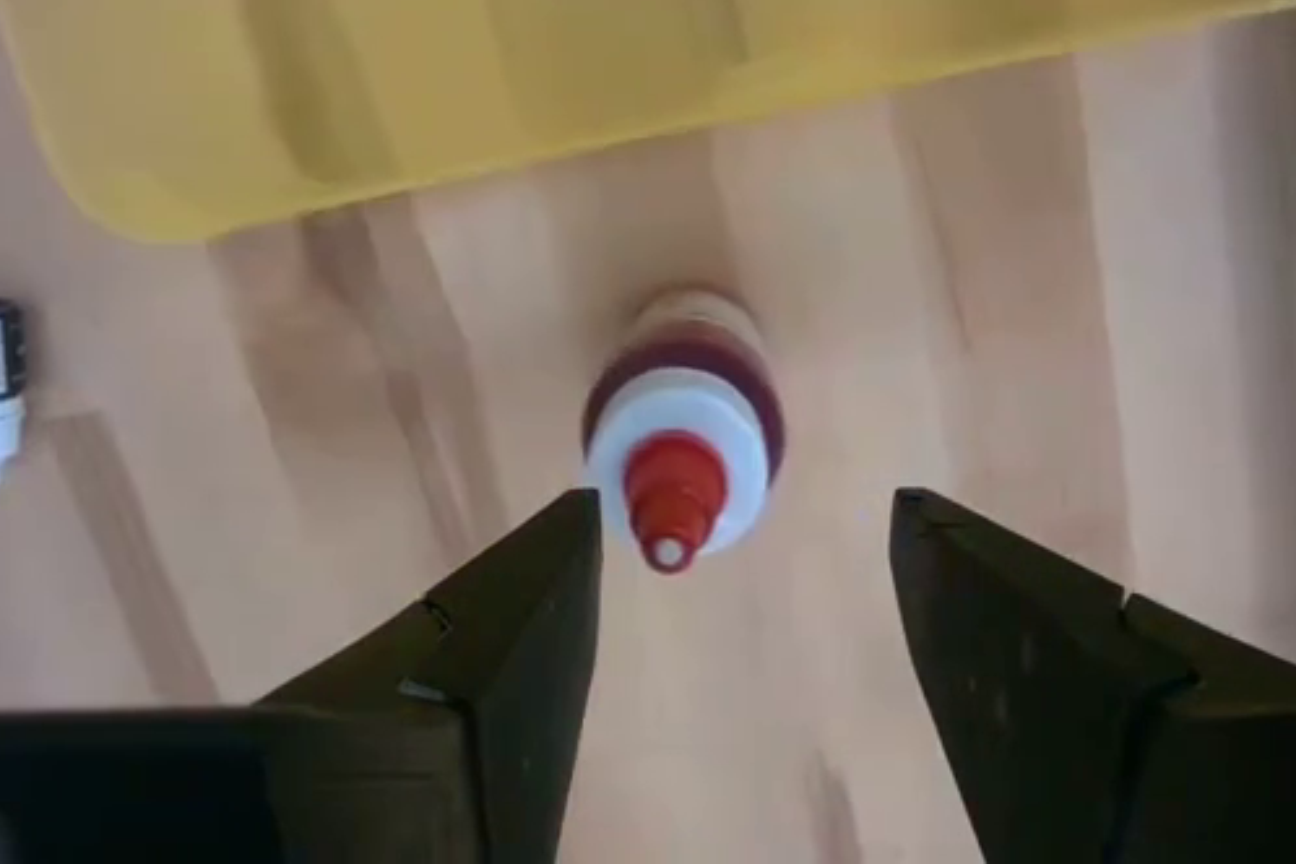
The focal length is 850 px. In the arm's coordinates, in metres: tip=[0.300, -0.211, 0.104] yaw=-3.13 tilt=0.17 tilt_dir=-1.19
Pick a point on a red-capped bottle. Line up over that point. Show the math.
Red-capped bottle: at (685, 435)
Where the gripper would land: (759, 497)
Offset right in the image ≈ -0.011 m
Offset up in the image ≈ 0.009 m
Image right, in the arm's axes = (cos(yaw), sin(yaw)) = (cos(-3.13), sin(-3.13)) = (-1.000, -0.012)
Image up, in the arm's axes = (-sin(yaw), cos(yaw)) = (0.012, -1.000)
Move = offset right × image right + offset up × image up = -0.011 × (-1.000, -0.012) + 0.009 × (0.012, -1.000) = (0.011, -0.009) m
New position = tip + move = (0.300, -0.211) + (0.011, -0.009) = (0.311, -0.220) m
Distance to move = √(0.011² + (-0.009)²) = 0.014 m
Already lined up (within 0.02 m)? 0.014 < 0.02, so yes
